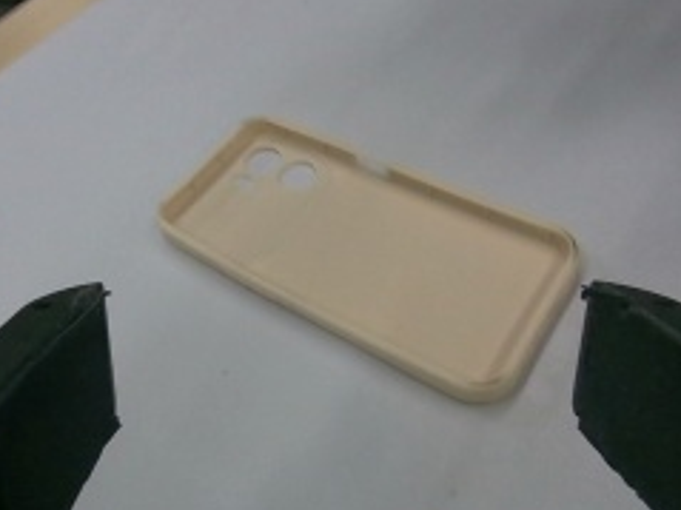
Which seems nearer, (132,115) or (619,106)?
(619,106)

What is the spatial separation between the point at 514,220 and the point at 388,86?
4.41 inches

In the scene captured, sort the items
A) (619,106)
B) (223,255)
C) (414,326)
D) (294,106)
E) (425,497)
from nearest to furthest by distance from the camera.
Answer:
(425,497) → (414,326) → (223,255) → (619,106) → (294,106)

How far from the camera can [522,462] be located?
0.20m

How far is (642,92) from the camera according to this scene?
308 mm

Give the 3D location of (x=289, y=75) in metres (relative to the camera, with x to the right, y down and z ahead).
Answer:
(-0.029, -0.100, 0.348)

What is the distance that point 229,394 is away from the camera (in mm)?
229

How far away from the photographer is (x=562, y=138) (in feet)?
0.97

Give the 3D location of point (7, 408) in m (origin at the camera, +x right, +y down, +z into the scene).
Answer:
(-0.037, 0.017, 0.065)

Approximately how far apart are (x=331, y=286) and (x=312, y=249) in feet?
0.07

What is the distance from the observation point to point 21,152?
33.2 cm

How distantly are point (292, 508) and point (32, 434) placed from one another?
0.482 ft

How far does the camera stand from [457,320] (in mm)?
239

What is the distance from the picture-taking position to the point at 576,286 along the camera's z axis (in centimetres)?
24.6

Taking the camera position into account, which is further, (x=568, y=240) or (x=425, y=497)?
(x=568, y=240)

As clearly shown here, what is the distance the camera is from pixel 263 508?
0.661 feet

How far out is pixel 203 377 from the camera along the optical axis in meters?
0.23

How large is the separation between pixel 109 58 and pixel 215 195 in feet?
0.49

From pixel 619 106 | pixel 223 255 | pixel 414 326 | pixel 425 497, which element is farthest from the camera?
pixel 619 106

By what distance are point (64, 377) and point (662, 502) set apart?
7.9cm

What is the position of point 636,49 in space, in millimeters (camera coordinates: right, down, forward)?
(150, -104, 327)

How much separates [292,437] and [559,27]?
26.5cm

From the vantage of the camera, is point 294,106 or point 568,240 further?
point 294,106
